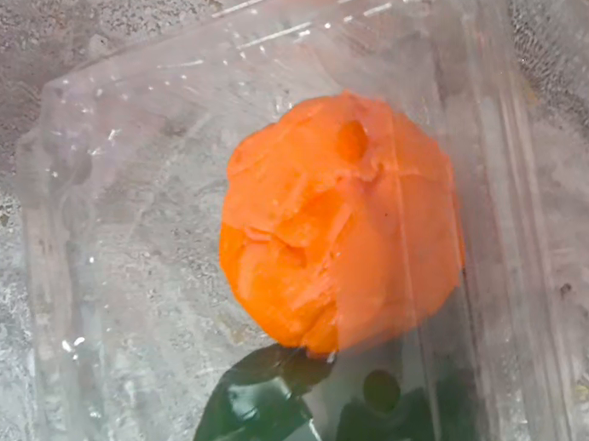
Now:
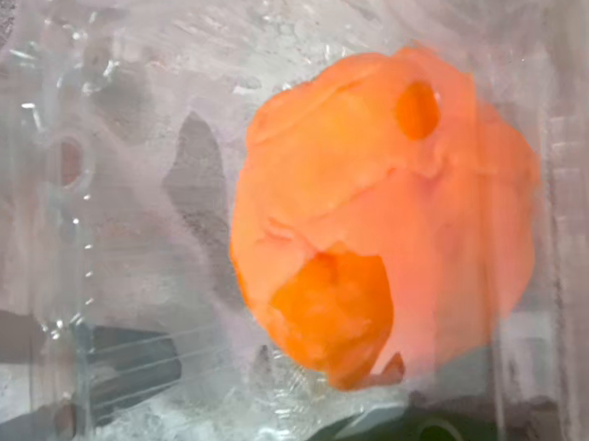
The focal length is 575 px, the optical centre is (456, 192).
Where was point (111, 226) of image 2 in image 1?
[74, 198]
